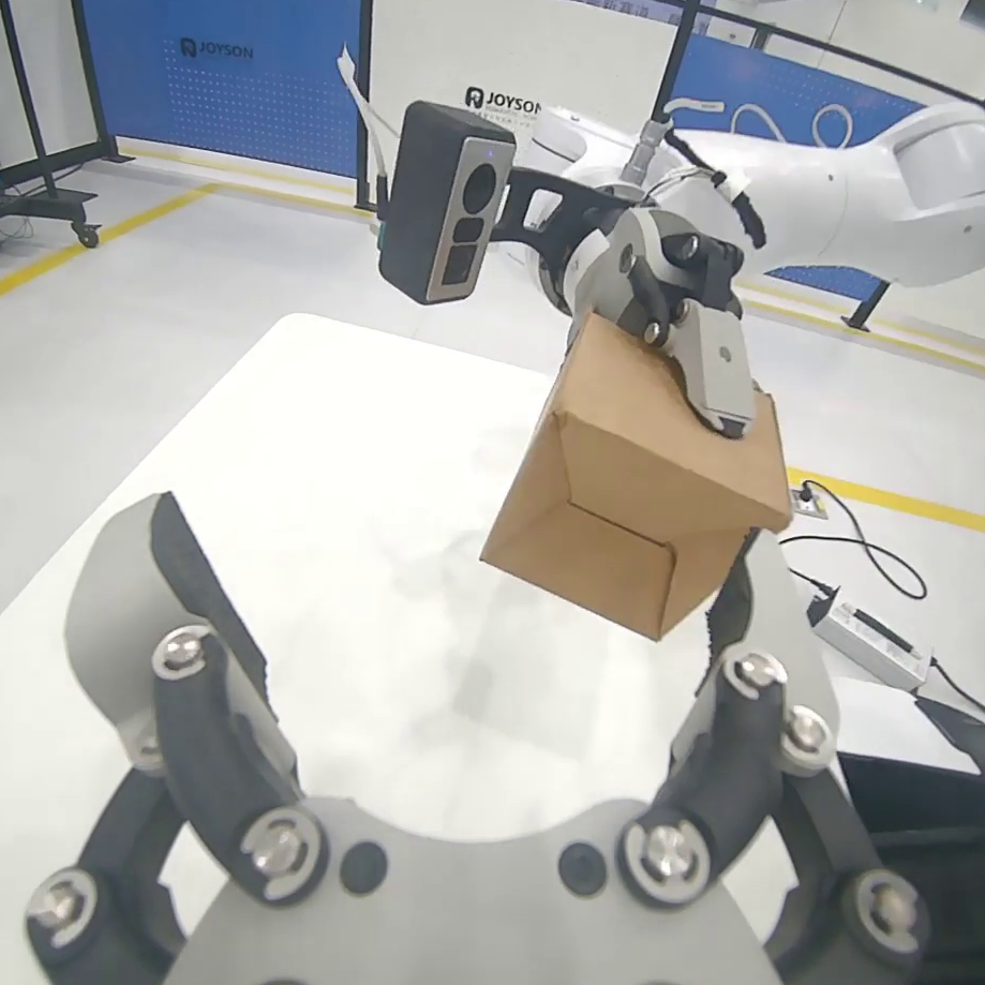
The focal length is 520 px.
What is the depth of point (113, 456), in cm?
125.6
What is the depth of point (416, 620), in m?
0.385
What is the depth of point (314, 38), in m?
2.351
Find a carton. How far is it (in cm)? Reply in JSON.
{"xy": [641, 490], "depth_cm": 16.3}
